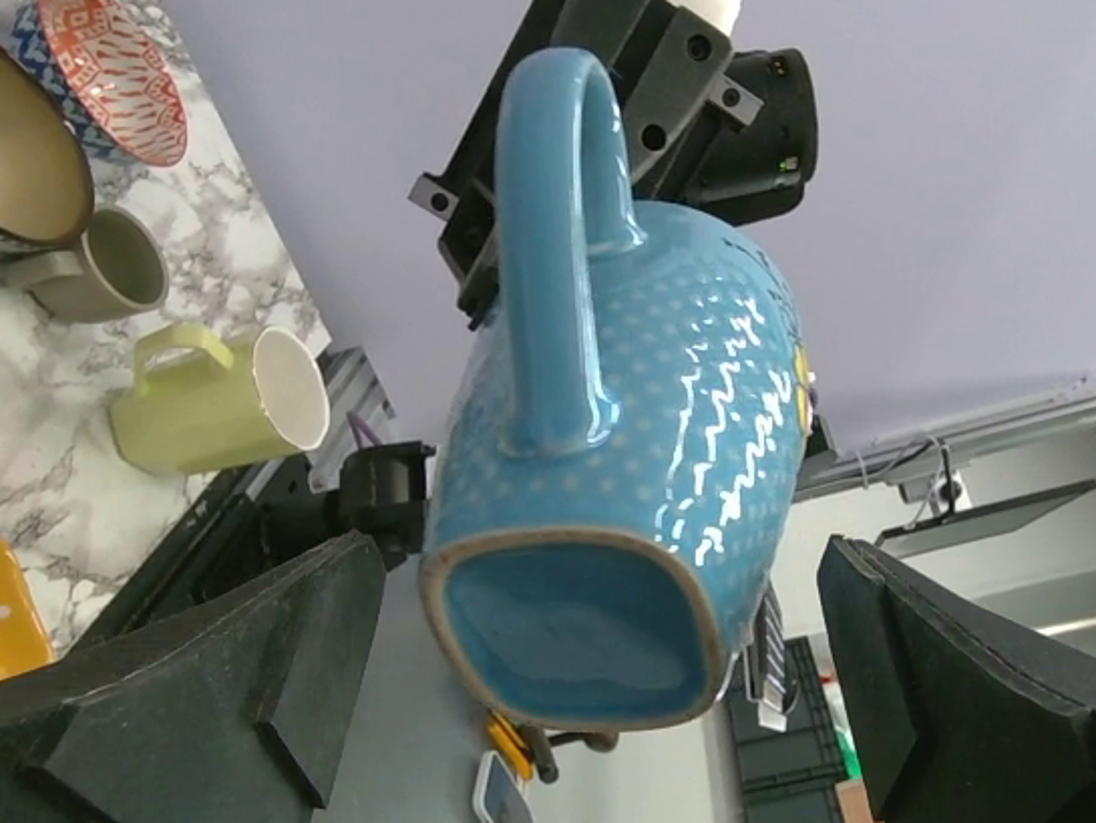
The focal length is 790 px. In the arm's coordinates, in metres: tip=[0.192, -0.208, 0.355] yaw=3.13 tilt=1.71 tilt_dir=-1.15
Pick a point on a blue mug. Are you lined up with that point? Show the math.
Blue mug: at (620, 455)
Going straight down, the gripper lands at: (598, 554)
Gap right in the picture ≈ -0.025 m, ignoring height (the point only appears right of the landing spot because of the viewpoint)
Gap up in the picture ≈ -0.015 m, ignoring height (the point only appears above the landing spot because of the viewpoint)
Picture right, in the arm's axes = (cos(yaw), sin(yaw)) = (cos(3.13), sin(3.13)) = (-1.000, 0.012)
Picture up, in the arm's axes = (-sin(yaw), cos(yaw)) = (-0.012, -1.000)
Move = gap right × picture right + gap up × picture up = -0.025 × (-1.000, 0.012) + (-0.015) × (-0.012, -1.000) = (0.025, 0.015) m
Goal = tip + move = (0.192, -0.208) + (0.025, 0.015) = (0.217, -0.193) m
Length of the move = √(0.025² + 0.015²) = 0.029 m
Lined up (within 0.02 m)? 0.029 ≥ 0.02, so no
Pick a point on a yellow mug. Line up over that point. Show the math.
Yellow mug: at (236, 403)
Going straight down, the gripper lands at: (598, 554)
Gap right in the picture ≈ 0.011 m, ignoring height (the point only appears left of the landing spot because of the viewpoint)
Gap up in the picture ≈ 0.315 m
Picture right, in the arm's axes = (cos(yaw), sin(yaw)) = (cos(3.13), sin(3.13)) = (-1.000, 0.012)
Picture up, in the arm's axes = (-sin(yaw), cos(yaw)) = (-0.012, -1.000)
Move = gap right × picture right + gap up × picture up = 0.011 × (-1.000, 0.012) + 0.315 × (-0.012, -1.000) = (-0.015, -0.315) m
Goal = tip + move = (0.192, -0.208) + (-0.015, -0.315) = (0.177, -0.523) m
Length of the move = √((-0.015)² + (-0.315)²) = 0.315 m
Lined up before the move (within 0.02 m)? 0.315 ≥ 0.02, so no
